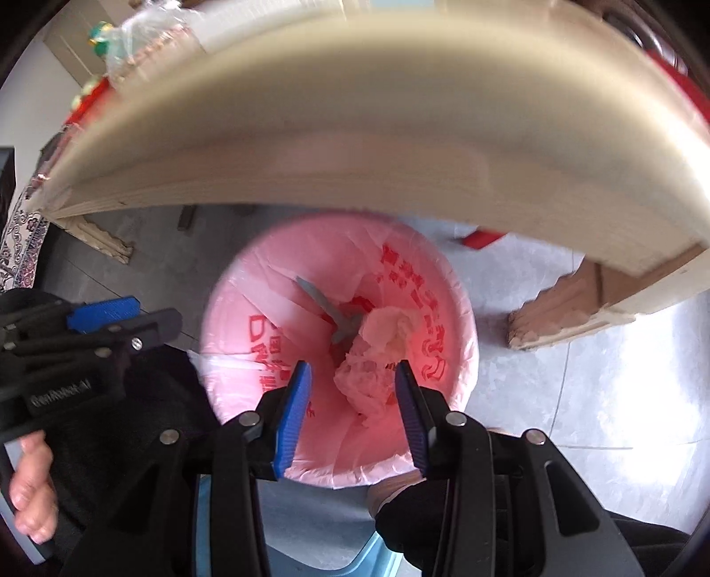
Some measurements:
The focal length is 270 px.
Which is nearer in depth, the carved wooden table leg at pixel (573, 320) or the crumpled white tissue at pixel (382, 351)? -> The carved wooden table leg
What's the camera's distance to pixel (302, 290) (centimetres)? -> About 35.8 cm
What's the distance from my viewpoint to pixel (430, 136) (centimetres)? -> About 7.7 cm
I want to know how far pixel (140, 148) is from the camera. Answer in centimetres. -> About 9.9 cm
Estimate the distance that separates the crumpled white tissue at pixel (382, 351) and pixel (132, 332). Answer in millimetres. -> About 299 mm
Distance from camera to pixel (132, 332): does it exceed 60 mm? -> Yes
